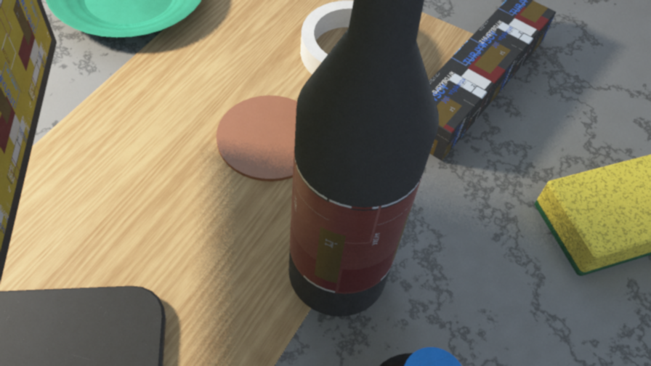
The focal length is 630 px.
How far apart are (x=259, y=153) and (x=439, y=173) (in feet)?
0.514

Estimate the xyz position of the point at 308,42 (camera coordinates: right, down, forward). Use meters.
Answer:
(-0.016, -0.133, 0.593)

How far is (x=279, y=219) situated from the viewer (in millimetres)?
508

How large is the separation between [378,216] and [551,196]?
21.8 cm

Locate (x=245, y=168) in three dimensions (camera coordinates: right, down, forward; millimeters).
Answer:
(-67, -12, 529)

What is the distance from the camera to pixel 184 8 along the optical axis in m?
0.622

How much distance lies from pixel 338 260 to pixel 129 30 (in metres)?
0.343

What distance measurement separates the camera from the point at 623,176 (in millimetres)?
517

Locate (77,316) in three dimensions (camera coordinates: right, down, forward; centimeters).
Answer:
(-17.3, 9.4, 44.0)

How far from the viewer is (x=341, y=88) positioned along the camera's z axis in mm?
296

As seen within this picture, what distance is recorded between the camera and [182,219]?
0.502 metres

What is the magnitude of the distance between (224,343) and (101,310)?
3.53 inches

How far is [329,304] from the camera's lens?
449 millimetres

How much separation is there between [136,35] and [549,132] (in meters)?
0.396

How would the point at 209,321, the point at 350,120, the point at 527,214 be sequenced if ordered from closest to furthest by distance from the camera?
the point at 350,120 < the point at 209,321 < the point at 527,214

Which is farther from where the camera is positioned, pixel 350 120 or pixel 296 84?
pixel 296 84

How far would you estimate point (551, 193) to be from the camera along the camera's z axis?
1.661ft

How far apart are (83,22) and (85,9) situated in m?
0.028

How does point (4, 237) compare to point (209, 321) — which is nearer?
point (4, 237)

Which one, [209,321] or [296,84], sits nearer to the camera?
[209,321]

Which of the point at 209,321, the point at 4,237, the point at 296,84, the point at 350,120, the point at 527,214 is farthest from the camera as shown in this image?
the point at 296,84

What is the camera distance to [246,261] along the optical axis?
48.5 cm

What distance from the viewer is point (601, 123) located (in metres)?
0.595
